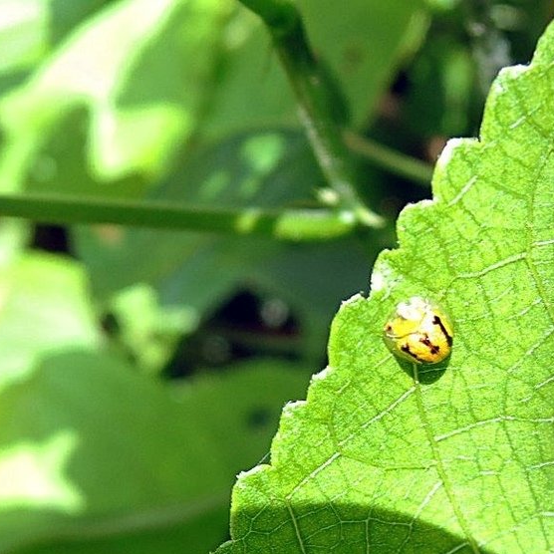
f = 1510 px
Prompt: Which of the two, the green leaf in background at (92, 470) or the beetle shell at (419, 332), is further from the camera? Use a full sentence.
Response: Of the green leaf in background at (92, 470) and the beetle shell at (419, 332), the one with the larger depth is the green leaf in background.

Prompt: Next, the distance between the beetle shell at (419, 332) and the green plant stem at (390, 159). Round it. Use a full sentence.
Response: As the crow flies, the beetle shell at (419, 332) to the green plant stem at (390, 159) is 7 centimetres.

